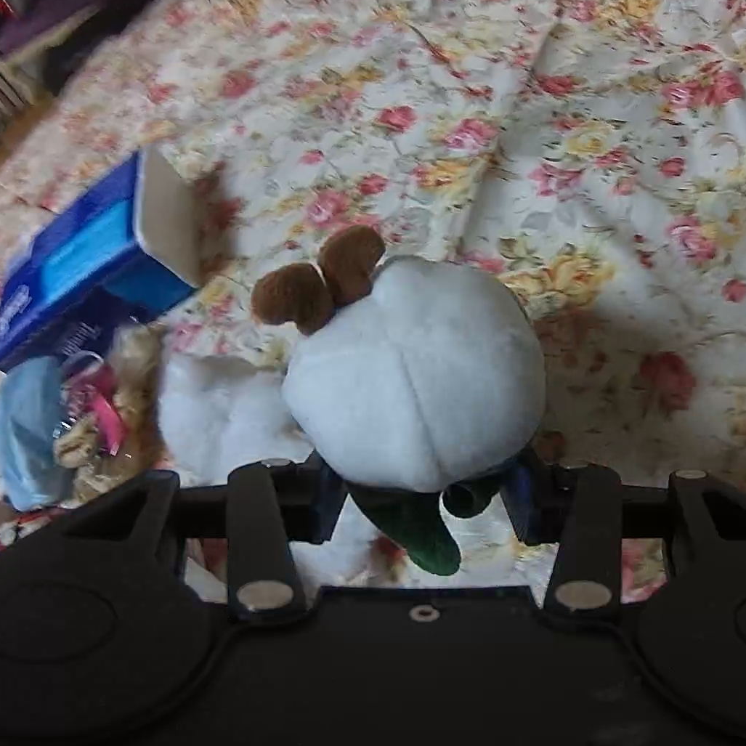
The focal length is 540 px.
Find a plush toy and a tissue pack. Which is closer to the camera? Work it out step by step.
Plush toy: at (415, 381), depth ~ 9.4 cm
Tissue pack: at (116, 257), depth ~ 24.4 cm
Compare the depths: 9.4 < 24.4
Answer: plush toy
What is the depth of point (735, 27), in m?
0.27
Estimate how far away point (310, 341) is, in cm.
10.3
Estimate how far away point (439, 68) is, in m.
0.31
